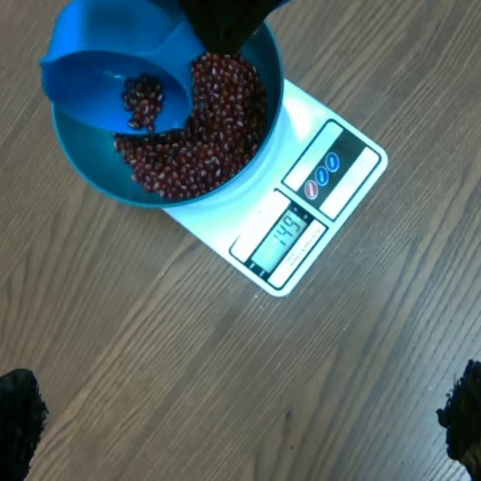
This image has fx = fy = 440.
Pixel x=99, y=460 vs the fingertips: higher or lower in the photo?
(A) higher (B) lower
B

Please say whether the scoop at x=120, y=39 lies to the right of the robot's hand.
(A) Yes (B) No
B

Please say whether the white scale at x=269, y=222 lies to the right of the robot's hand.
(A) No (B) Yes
B

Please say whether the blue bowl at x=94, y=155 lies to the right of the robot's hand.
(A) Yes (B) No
B

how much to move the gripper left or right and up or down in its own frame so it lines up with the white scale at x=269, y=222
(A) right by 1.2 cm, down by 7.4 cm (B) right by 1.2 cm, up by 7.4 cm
A

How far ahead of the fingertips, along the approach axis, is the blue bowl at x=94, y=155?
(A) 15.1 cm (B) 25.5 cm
B

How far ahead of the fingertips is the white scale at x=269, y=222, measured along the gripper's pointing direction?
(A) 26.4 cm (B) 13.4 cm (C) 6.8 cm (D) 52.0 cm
A

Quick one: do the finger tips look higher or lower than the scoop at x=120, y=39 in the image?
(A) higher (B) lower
B

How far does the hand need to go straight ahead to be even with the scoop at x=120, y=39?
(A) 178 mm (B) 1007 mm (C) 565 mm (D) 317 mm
A

